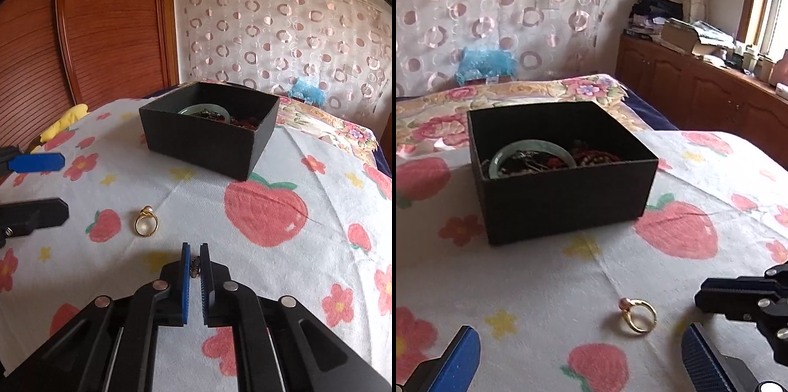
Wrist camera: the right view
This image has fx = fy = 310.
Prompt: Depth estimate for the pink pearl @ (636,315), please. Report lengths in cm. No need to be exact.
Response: 18 centimeters.

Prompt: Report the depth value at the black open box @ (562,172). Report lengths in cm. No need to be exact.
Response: 19 centimeters.

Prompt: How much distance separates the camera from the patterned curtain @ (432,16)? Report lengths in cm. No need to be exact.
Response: 146 centimeters.

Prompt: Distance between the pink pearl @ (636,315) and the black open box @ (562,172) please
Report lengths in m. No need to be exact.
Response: 0.10 meters.

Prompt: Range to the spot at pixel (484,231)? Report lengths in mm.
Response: 218 millimeters.

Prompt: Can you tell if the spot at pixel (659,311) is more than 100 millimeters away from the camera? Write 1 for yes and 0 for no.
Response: 1

